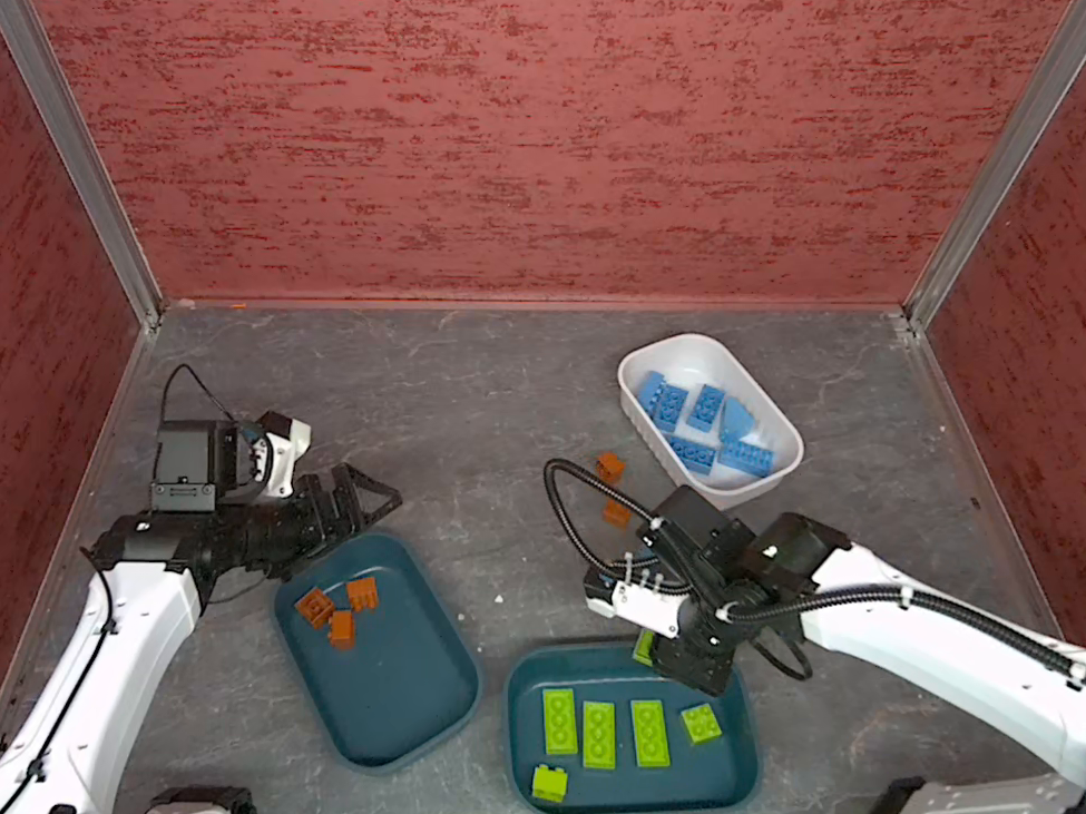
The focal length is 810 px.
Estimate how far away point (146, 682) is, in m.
0.51
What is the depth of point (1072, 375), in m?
0.96
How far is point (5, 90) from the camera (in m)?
0.93
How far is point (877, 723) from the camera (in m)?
0.85
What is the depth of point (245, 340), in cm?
121.3
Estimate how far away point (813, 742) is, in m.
0.84
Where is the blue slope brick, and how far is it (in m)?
(735, 420), 1.098 m
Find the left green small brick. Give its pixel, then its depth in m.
(547, 783), 0.783 m
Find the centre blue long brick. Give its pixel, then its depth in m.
(703, 412), 1.098 m
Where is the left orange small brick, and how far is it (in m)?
(319, 609), 0.904 m
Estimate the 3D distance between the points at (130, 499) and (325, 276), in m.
0.43
